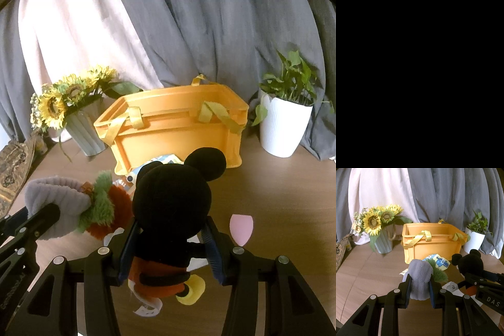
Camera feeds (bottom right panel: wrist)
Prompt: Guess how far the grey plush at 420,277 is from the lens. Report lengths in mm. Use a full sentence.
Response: From where the picture was taken, the grey plush at 420,277 is about 95 mm away.

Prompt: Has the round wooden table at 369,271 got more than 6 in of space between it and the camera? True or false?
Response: True.

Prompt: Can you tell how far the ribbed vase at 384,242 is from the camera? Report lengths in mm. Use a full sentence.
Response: The camera is separated from the ribbed vase at 384,242 by 382 mm.

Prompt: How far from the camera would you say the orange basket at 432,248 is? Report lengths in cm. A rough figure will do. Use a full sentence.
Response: The z-distance from the camera to the orange basket at 432,248 is 33 cm.

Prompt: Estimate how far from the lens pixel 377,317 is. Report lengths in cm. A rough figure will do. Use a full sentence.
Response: The estimated depth of pixel 377,317 from the camera is 4 cm.

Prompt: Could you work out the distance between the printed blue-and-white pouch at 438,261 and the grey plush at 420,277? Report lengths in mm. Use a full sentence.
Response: Going straight from the printed blue-and-white pouch at 438,261 to the grey plush at 420,277 covers 238 mm.

